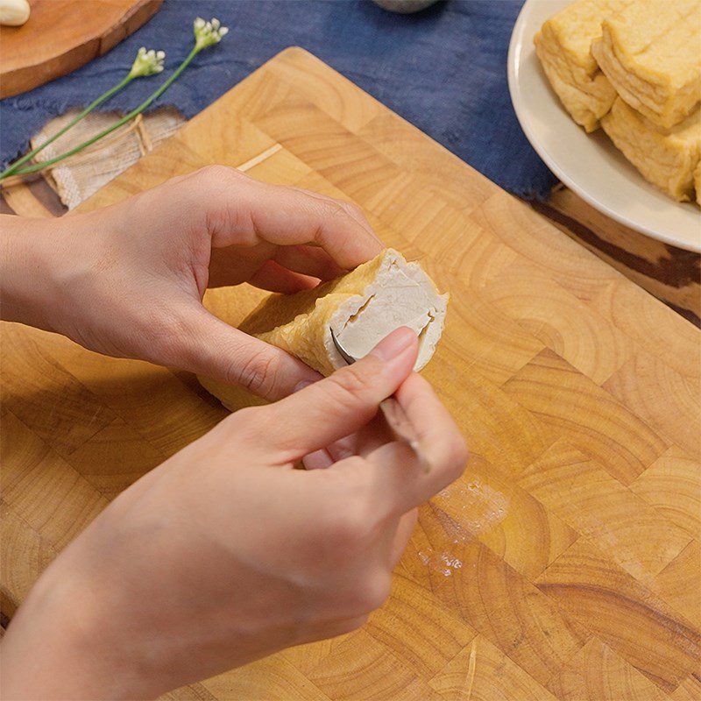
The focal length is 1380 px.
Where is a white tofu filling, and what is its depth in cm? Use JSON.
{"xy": [390, 312], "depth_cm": 54.2}
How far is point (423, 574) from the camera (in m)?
0.590
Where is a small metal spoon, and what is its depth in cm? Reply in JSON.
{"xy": [392, 414], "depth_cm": 49.6}
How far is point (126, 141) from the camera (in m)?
0.746
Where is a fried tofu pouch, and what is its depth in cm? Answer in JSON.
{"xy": [348, 316], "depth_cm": 53.4}
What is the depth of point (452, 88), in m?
0.751
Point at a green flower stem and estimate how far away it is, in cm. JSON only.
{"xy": [117, 123], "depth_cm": 74.0}
